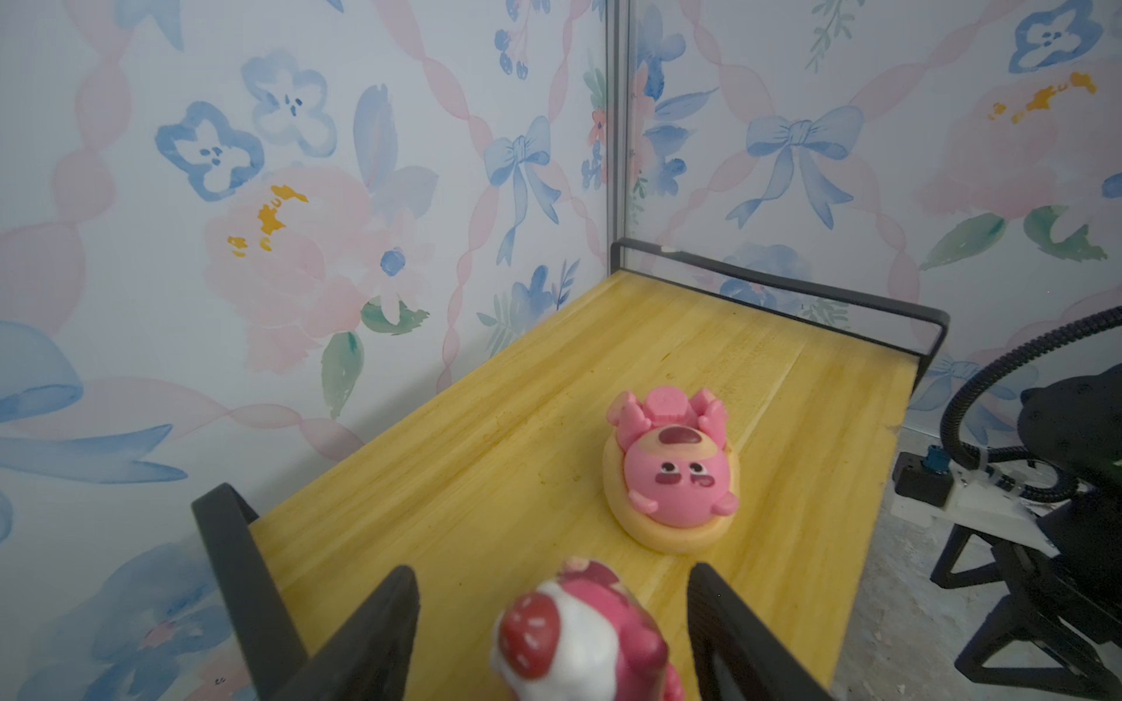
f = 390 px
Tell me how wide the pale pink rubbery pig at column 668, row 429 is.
3.6 cm
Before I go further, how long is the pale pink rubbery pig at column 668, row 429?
5.2 cm
